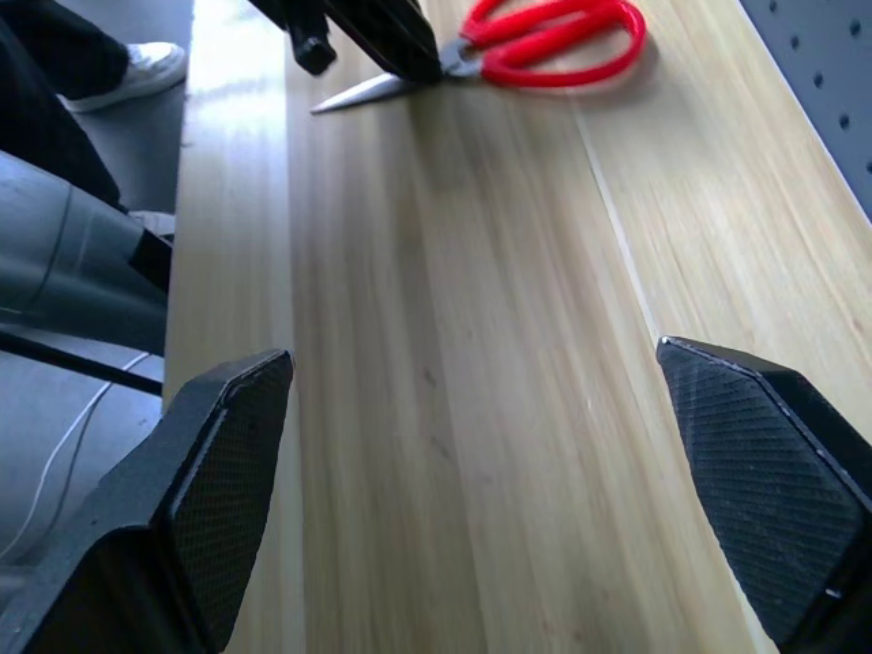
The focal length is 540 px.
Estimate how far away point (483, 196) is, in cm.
23.4
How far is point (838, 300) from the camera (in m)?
0.198
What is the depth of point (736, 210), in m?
0.218
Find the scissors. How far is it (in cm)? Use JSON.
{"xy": [527, 37], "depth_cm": 26.4}
